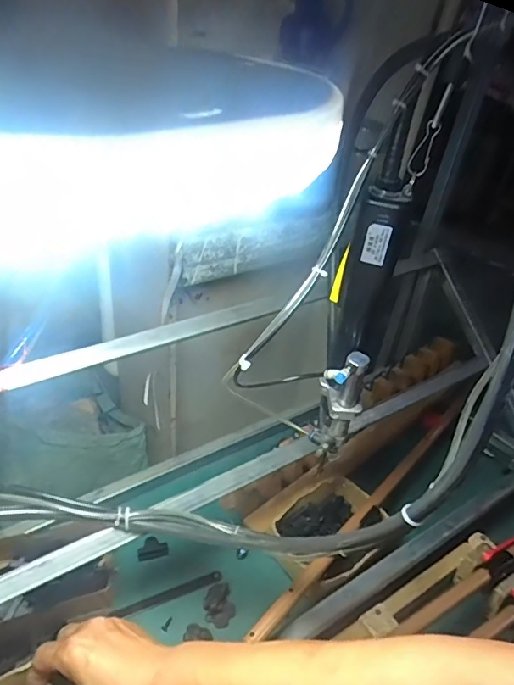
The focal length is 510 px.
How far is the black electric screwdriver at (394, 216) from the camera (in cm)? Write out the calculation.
Edge pixels: (443, 35), (328, 364)
Physical span across the view ≈ 27.1 cm
Span in the image = √((443 − 328)² + (364 − 35)²) = 349 px
Depth = focal length × physical span / span in the image = 510 × 27.1 / 349 = 39.6 cm
